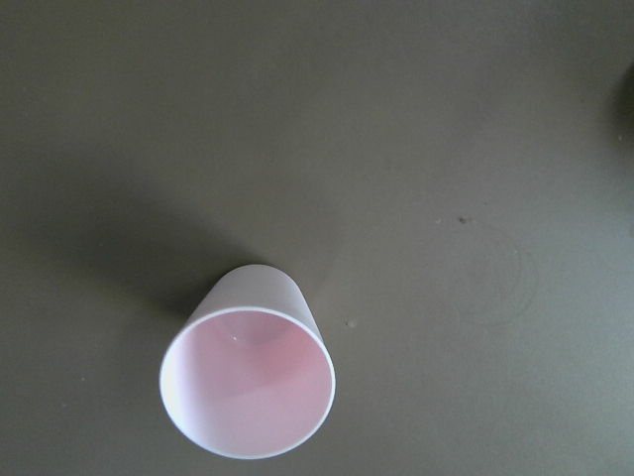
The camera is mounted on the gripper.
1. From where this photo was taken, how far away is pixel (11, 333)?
27.5 cm
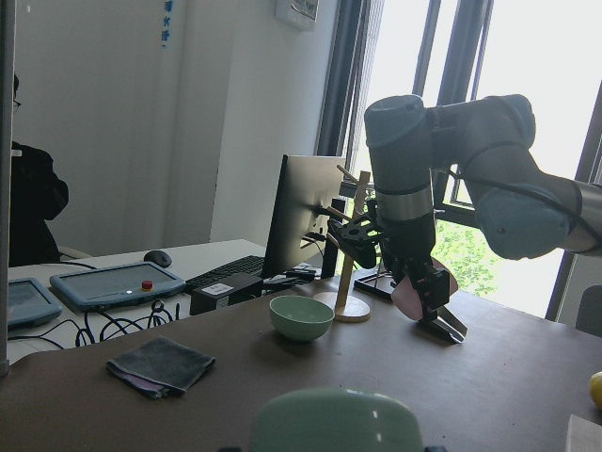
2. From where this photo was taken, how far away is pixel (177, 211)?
263.7 cm
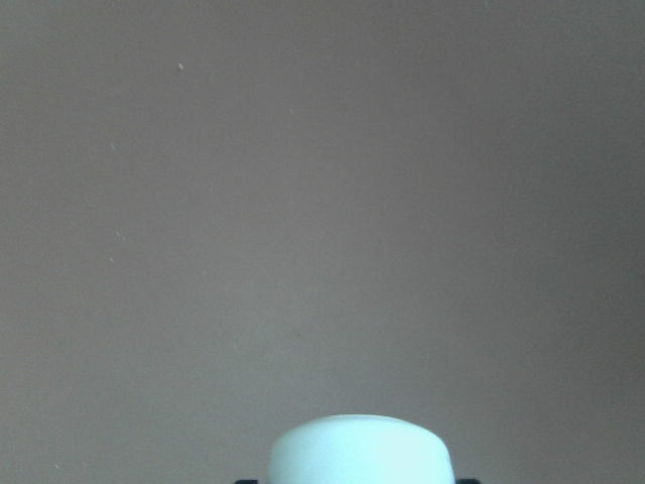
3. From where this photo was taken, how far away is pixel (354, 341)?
32.2 cm
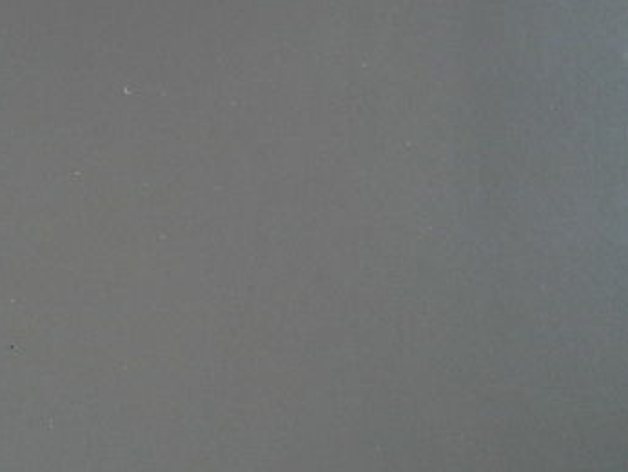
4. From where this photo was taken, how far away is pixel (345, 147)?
37.5 cm
